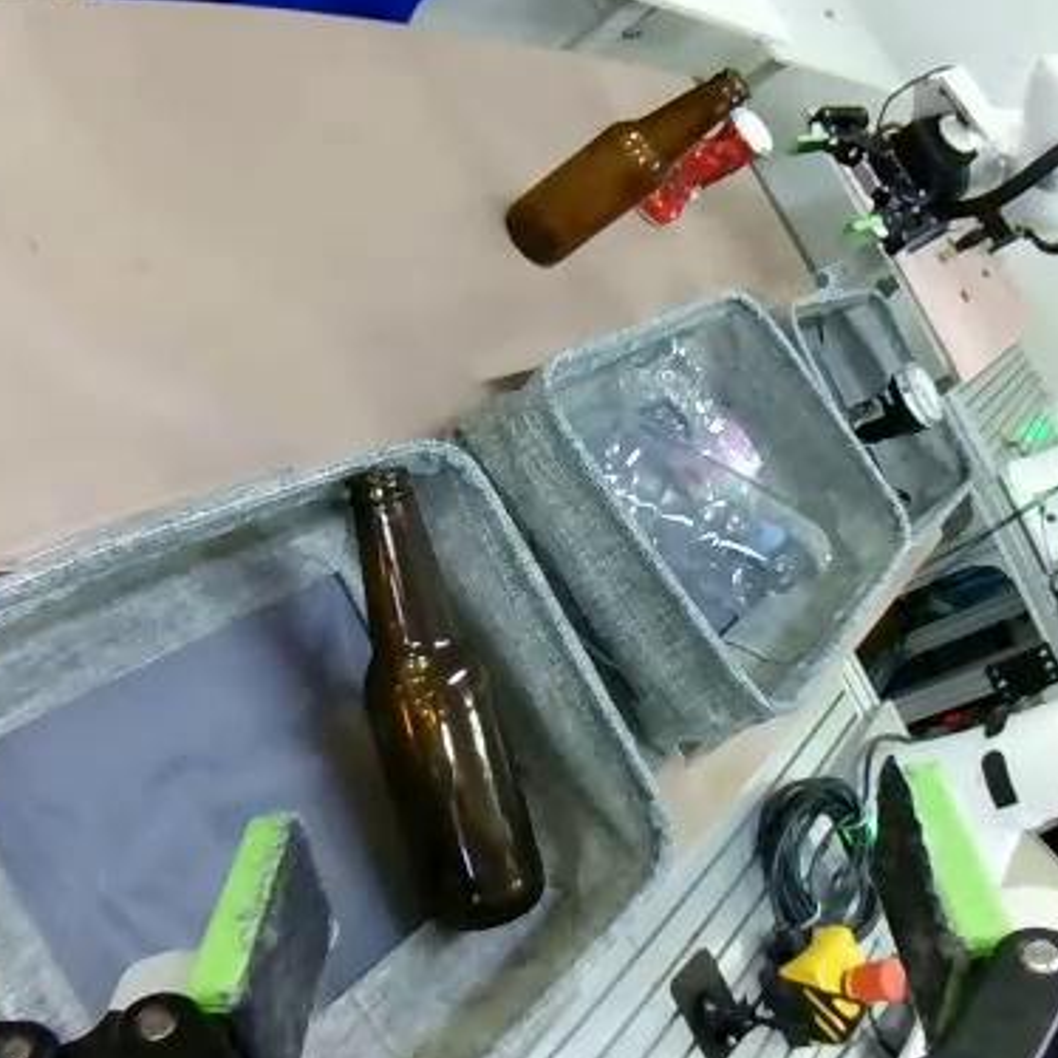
The physical width of the brown bottle at pixel (620, 168) comes out to 2.0 inches.
The depth of the brown bottle at pixel (620, 168) is 25.0 inches.
